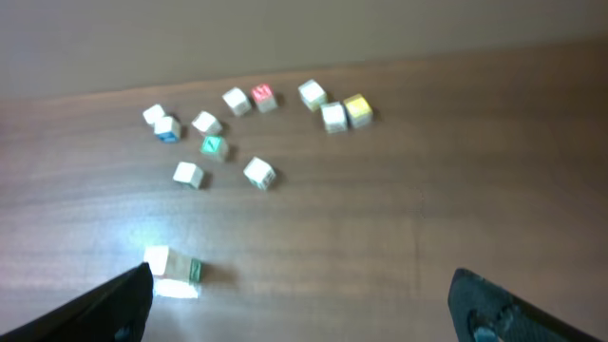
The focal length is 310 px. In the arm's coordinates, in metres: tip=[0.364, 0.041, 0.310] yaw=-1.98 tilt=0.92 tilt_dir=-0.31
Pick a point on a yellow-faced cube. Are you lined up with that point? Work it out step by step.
Yellow-faced cube: at (355, 104)
Spot straight below the gripper: (334, 319)
Offset right in the picture ≈ 0.046 m
Offset up in the picture ≈ 0.302 m
Picture right, in the arm's axes = (cos(yaw), sin(yaw)) = (cos(-1.98), sin(-1.98)) = (-0.398, -0.917)
Picture up, in the arm's axes = (-sin(yaw), cos(yaw)) = (0.917, -0.398)
Move = offset right × picture right + offset up × picture up = 0.046 × (-0.398, -0.917) + 0.302 × (0.917, -0.398) = (0.259, -0.162) m
Target = tip + move = (0.364, 0.041) + (0.259, -0.162) = (0.623, -0.121) m
Distance to move = √(0.259² + (-0.162)²) = 0.305 m
Lined up (within 0.02 m)? 0.305 ≥ 0.02, so no
